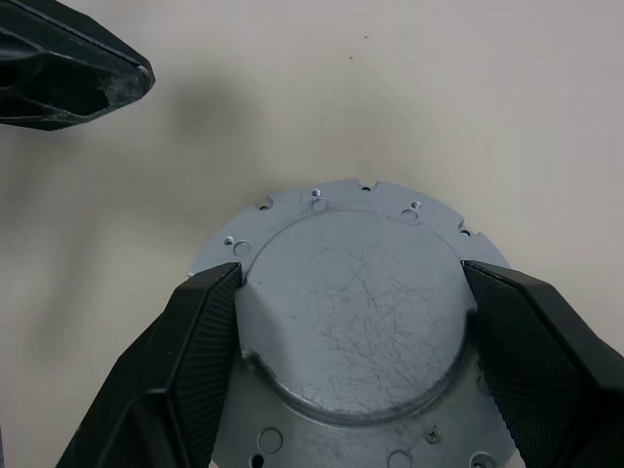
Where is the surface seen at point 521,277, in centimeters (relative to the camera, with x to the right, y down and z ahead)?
(4.4, 0.9, 8.0)

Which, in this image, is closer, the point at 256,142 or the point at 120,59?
the point at 120,59

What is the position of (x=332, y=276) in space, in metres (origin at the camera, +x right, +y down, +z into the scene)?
(0.006, 0.010, 0.093)

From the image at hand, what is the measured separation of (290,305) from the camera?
90mm

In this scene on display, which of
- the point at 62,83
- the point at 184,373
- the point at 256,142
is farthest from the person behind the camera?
the point at 256,142

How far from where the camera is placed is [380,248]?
0.320 feet

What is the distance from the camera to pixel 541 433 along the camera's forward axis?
6.5 cm

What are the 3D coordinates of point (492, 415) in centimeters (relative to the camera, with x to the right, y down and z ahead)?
(3.8, 3.8, 8.0)

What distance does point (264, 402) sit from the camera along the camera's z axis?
3.19 inches

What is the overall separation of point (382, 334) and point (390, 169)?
0.306 ft

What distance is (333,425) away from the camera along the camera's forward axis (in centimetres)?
7.8

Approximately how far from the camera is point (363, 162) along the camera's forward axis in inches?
6.47

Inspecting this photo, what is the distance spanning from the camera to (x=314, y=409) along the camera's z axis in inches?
3.06

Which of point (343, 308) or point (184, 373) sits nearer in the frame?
point (184, 373)

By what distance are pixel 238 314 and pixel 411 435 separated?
1.75 inches

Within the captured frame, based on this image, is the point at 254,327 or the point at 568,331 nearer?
the point at 568,331

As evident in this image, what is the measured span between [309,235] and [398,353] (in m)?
0.036

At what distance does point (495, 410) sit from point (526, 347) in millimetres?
20

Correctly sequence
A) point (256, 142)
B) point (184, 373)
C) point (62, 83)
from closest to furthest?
point (184, 373), point (62, 83), point (256, 142)

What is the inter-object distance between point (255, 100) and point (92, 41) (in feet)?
0.326

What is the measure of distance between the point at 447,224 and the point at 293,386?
0.060 metres

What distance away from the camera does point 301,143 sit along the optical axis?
6.67 inches

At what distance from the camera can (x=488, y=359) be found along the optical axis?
0.082m
